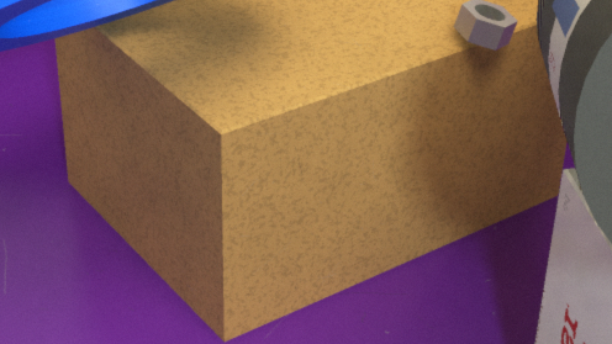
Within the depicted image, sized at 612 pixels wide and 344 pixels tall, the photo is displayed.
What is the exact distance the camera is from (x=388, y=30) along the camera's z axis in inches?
17.20

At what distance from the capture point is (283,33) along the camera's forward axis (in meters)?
0.43

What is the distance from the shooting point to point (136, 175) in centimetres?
44.5

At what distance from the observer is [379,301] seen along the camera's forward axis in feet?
1.47

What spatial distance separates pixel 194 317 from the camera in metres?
0.44

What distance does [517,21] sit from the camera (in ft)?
1.41

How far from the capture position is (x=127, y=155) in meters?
0.45
